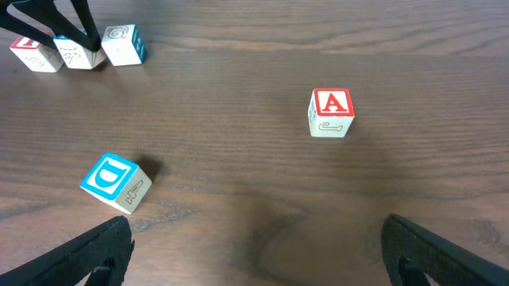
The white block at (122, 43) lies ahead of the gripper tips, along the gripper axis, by 19.8 cm.
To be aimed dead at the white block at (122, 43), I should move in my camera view up.
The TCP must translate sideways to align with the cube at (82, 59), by 17.0 cm to the left.
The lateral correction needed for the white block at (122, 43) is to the left.
